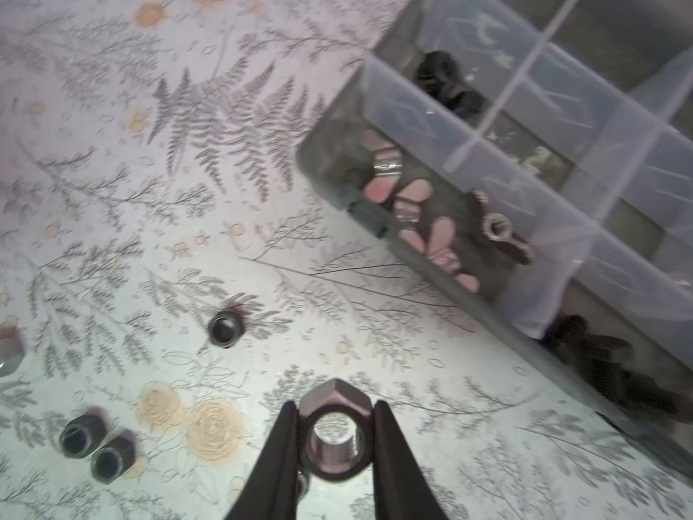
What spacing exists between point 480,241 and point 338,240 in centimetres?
9.7

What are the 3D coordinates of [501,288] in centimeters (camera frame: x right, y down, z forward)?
(10.5, 1.8, 20.3)

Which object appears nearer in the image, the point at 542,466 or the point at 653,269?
the point at 653,269

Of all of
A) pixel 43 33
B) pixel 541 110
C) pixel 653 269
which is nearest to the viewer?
pixel 653 269

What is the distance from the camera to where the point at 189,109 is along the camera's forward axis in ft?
0.699

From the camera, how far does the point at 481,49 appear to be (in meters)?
0.184

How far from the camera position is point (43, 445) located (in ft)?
0.637

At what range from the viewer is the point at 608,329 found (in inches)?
8.00

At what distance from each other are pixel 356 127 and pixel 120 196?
7.04 inches

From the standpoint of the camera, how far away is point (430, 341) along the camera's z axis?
20.3 cm

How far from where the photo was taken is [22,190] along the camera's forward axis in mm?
207

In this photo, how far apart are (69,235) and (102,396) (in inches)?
4.32

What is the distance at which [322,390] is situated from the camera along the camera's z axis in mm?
100

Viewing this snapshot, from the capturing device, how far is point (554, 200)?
0.151 m

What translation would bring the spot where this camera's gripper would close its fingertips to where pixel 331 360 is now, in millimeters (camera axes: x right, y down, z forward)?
(-7, 15, 106)

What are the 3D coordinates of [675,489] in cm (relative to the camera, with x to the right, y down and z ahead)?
(21.2, 13.8, 19.9)

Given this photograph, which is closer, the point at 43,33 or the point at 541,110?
the point at 541,110

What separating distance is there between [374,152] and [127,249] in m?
0.189

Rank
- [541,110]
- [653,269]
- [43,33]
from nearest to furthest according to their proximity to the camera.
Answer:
[653,269]
[541,110]
[43,33]

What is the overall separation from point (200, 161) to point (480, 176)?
0.629 ft

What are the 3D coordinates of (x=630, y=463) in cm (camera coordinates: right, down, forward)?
(18.5, 12.4, 20.0)

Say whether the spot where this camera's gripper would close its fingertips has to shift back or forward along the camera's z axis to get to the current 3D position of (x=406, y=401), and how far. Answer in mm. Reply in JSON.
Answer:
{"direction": "forward", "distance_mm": 105}

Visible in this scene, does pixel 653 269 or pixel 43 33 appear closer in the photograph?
pixel 653 269

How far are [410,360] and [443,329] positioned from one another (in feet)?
0.099

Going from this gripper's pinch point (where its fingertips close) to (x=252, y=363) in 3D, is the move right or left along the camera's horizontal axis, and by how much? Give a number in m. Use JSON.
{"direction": "left", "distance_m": 0.061}

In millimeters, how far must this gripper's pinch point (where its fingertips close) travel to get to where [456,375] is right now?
135

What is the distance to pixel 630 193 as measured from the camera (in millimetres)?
201
